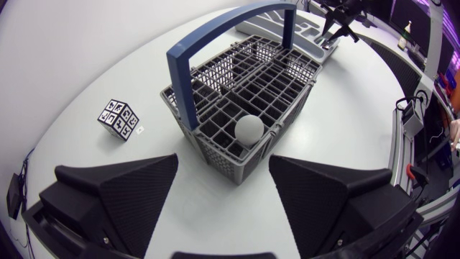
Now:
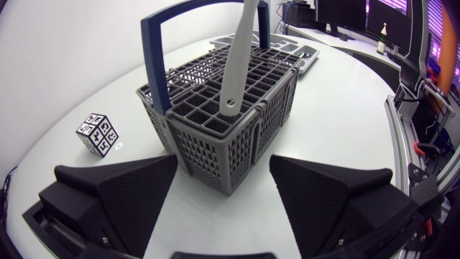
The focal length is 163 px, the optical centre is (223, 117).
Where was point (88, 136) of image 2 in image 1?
[111, 125]
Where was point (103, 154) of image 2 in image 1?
[126, 138]
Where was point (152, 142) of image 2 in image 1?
[173, 127]
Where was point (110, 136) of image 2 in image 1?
[131, 121]
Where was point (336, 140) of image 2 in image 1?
[338, 144]
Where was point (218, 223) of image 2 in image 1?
[228, 207]
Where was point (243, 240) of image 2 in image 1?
[246, 222]
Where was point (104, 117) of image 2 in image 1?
[125, 105]
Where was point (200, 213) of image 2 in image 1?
[215, 197]
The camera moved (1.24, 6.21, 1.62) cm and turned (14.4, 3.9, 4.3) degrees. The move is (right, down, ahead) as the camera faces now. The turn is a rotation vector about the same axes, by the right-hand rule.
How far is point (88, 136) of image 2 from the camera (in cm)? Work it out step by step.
Match in image 1: (111, 125)
Lens distortion: too large to triangulate
Depth by eye ~ 21.7 cm
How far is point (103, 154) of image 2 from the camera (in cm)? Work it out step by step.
Match in image 1: (126, 138)
Lens distortion: too large to triangulate
Depth by eye ~ 25.2 cm
